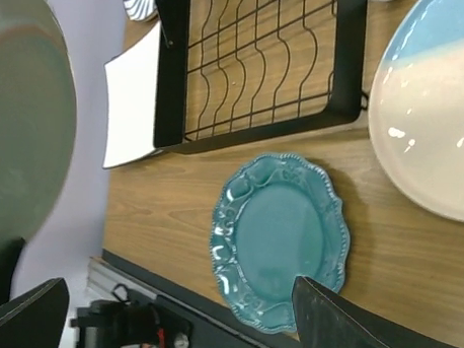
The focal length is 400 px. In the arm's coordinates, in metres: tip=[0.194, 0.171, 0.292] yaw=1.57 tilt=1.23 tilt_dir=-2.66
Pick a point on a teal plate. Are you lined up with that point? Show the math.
Teal plate: pixel (280, 230)
Where the gripper would land if lowered straight down: (463, 279)
Offset right in the image: about -0.180 m
Offset up in the image: about 0.059 m
Image right, in the arm's axes = (cos(yaw), sin(yaw)) = (cos(1.57), sin(1.57)) = (0.001, 1.000)
Image up, in the arm's axes = (-sin(yaw), cos(yaw)) = (-1.000, 0.001)
Move = offset right * image right + offset up * image up = -0.180 * (0.001, 1.000) + 0.059 * (-1.000, 0.001) = (-0.059, -0.180) m
Goal = tip + move = (0.194, 0.171) + (-0.059, -0.180) = (0.135, -0.009) m
Length of the move = sqrt((-0.059)^2 + (-0.180)^2) = 0.189 m
Lined up (within 0.02 m)? 0.189 >= 0.02, so no
